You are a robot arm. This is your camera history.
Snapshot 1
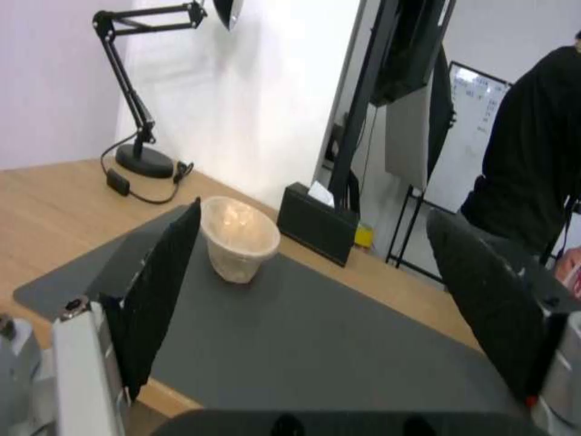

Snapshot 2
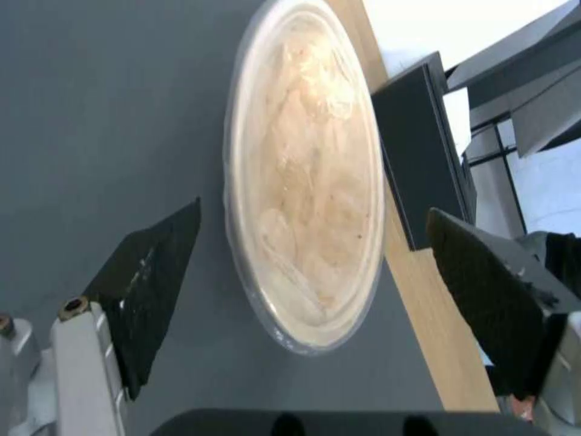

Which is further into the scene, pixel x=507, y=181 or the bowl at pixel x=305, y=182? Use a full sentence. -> Of the pair pixel x=507, y=181 and the bowl at pixel x=305, y=182, the one farther out is pixel x=507, y=181.
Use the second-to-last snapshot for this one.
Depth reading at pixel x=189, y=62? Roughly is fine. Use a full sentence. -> In camera coordinates, pixel x=189, y=62 has a depth of 93 cm.
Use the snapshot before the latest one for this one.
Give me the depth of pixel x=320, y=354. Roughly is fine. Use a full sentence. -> The distance from the camera to pixel x=320, y=354 comes out to 44 cm.
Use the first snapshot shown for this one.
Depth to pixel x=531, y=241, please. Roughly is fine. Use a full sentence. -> Pixel x=531, y=241 appears at a camera distance of 115 cm.
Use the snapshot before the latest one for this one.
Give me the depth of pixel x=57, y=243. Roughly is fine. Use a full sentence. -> The depth at pixel x=57, y=243 is 43 cm.
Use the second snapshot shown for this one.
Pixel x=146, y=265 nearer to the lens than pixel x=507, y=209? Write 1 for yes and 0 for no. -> 1
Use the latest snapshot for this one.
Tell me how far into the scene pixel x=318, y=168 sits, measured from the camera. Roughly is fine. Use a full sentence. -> From the lens, pixel x=318, y=168 is about 26 cm away.
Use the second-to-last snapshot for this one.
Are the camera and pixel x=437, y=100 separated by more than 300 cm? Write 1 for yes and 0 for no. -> 0
